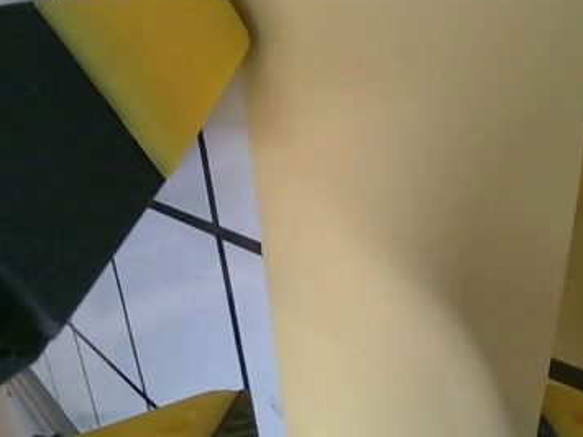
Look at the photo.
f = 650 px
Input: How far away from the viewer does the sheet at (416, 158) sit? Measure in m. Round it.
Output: It's 0.11 m away.
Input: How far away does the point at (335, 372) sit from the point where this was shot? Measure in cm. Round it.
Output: The depth is 15 cm.
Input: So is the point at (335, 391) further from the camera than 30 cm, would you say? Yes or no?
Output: no
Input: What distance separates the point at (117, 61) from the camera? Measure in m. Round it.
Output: That's 0.11 m.
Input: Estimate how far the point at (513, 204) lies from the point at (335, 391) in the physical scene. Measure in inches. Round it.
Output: Straight line: 3 in.
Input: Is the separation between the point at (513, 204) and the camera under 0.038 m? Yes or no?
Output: no
